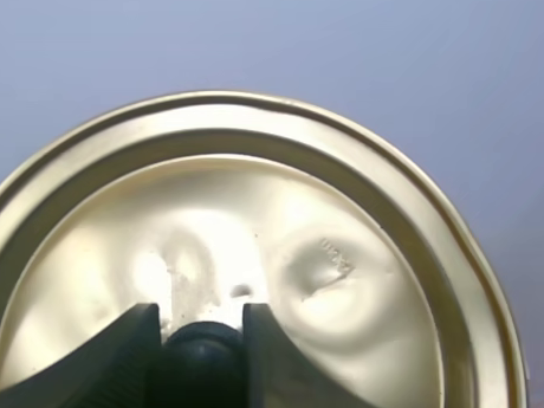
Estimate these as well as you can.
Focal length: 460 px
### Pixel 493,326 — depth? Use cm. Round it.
13 cm

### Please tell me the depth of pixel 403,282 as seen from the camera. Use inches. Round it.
6 in

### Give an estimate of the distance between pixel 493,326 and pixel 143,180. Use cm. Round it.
11 cm

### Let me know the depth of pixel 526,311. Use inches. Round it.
18 in

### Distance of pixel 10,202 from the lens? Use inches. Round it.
5 in

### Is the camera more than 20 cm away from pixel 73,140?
No

